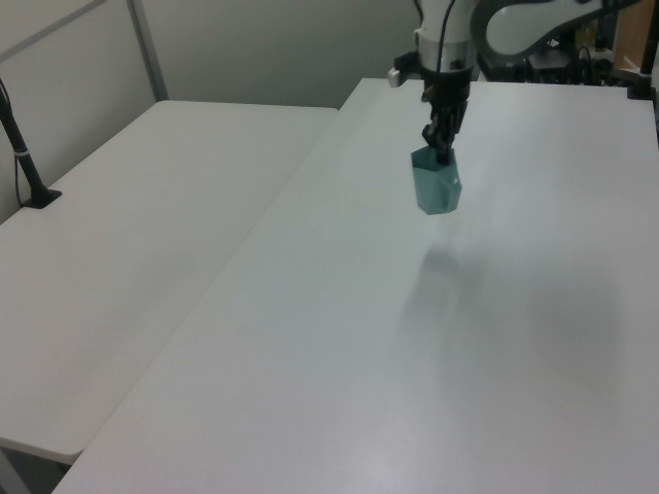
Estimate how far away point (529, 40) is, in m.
0.822
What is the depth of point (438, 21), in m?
0.920
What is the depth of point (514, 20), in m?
0.807
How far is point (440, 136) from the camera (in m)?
1.039
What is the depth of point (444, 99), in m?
1.002
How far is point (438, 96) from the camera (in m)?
1.003
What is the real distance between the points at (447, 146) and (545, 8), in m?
0.324
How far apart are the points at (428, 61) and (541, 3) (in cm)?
20.8
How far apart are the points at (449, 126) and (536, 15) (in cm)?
27.0
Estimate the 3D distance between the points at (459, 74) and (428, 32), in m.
0.088
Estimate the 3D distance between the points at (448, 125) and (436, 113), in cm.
3.6
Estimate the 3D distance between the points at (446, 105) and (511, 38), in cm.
20.9
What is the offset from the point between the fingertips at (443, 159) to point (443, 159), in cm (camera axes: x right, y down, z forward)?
-0.4, 0.3, -2.0
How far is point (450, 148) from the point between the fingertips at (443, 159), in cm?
2.6
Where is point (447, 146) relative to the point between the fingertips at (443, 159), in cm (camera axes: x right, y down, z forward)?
0.1, -1.7, -3.2
